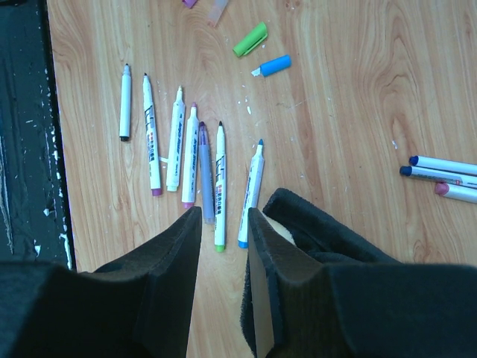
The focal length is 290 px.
Prompt: how far do the fingers have to go forward to get to the white marker @ x=254, y=182
Response: about 10.5 cm

Prompt: Is the small green plastic cap @ x=258, y=33 within 2 cm of the gripper's line of approach?
Response: no

Prompt: In order to align with the blue cap @ x=282, y=63, should the arm translate left or right?
Response: right

Prompt: Depth of the small green plastic cap @ x=258, y=33 from the viewer?
Response: about 29.9 cm

